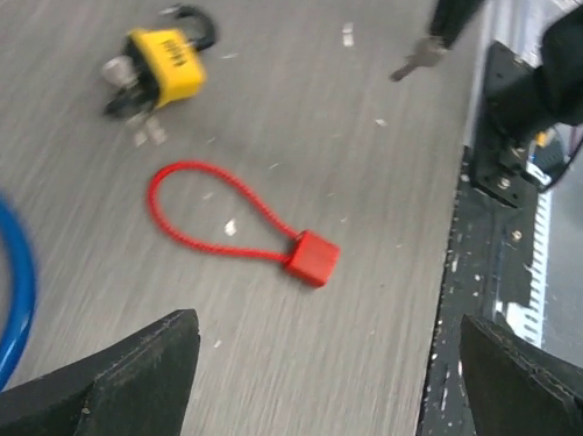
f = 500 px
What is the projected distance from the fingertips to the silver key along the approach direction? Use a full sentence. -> Counting only the direction the gripper points, the silver key is ahead of the jaw tips by 16.1 cm.
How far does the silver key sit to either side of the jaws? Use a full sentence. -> Seen from the wrist camera, the silver key is offset from the fingertips by 5.0 cm right.
